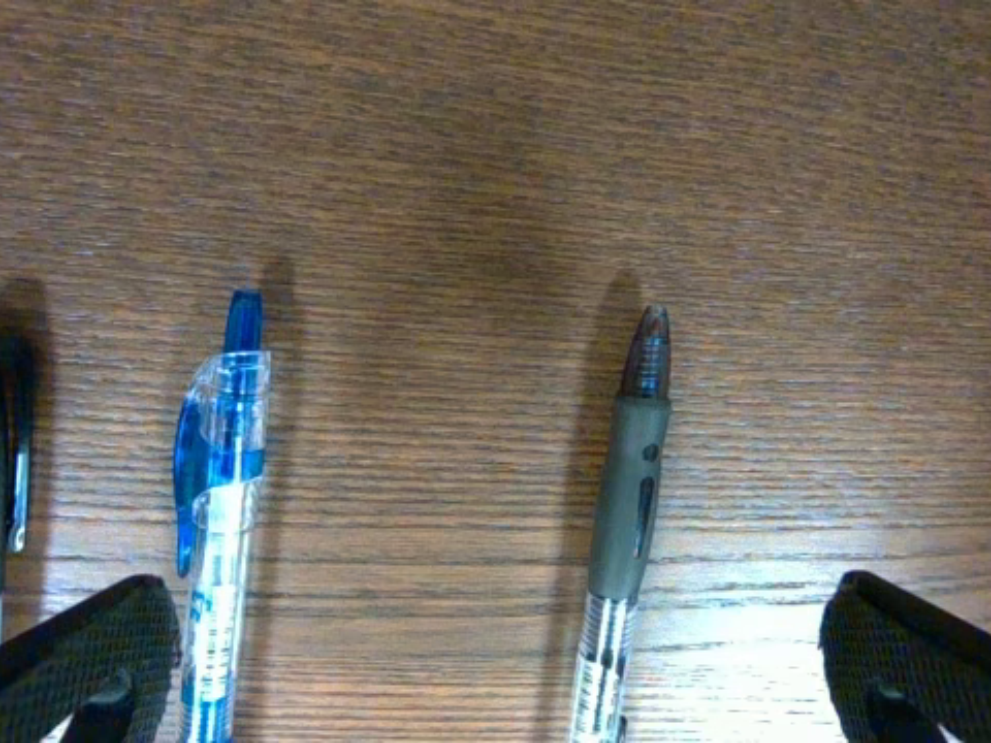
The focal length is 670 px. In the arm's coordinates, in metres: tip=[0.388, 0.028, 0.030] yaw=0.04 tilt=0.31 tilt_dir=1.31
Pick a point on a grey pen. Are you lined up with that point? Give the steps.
Grey pen: pixel (630, 475)
Where the gripper would land: (488, 509)
Gap right in the image ≈ 0.025 m
Gap up in the image ≈ 0.010 m
Image right, in the arm's axes = (cos(yaw), sin(yaw)) = (cos(0.04), sin(0.04)) = (0.999, 0.040)
Image up, in the arm's axes = (-sin(yaw), cos(yaw)) = (-0.040, 0.999)
Move = gap right · image right + gap up · image up = 0.025 · (0.999, 0.040) + 0.010 · (-0.040, 0.999) = (0.025, 0.011) m
Target = tip + move = (0.388, 0.028) + (0.025, 0.011) = (0.413, 0.039) m
Distance to move = √(0.025² + 0.011²) = 0.027 m
Lined up (within 0.02 m)? 0.027 ≥ 0.02, so no
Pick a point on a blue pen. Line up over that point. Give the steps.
Blue pen: pixel (224, 415)
Where the gripper would land: (488, 509)
Gap right in the image ≈ -0.047 m
Gap up in the image ≈ 0.022 m
Image right, in the arm's axes = (cos(yaw), sin(yaw)) = (cos(0.04), sin(0.04)) = (0.999, 0.040)
Image up, in the arm's axes = (-sin(yaw), cos(yaw)) = (-0.040, 0.999)
Move = gap right · image right + gap up · image up = -0.047 · (0.999, 0.040) + 0.022 · (-0.040, 0.999) = (-0.048, 0.020) m
Target = tip + move = (0.388, 0.028) + (-0.048, 0.020) = (0.340, 0.048) m
Distance to move = √((-0.048)² + 0.020²) = 0.052 m
Lined up to begin with (within 0.02 m)? 0.052 ≥ 0.02, so no
